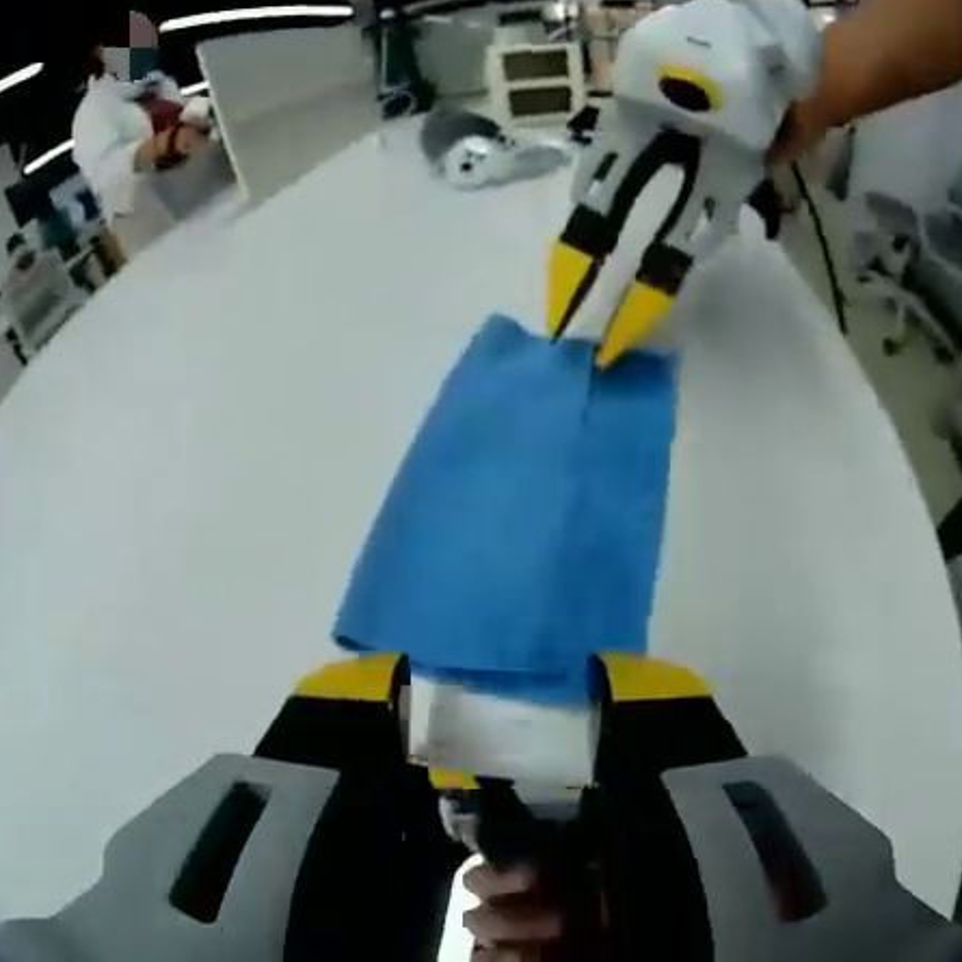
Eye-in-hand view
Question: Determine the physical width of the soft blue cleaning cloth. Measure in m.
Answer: 0.112 m

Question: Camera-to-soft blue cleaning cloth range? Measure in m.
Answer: 0.166 m

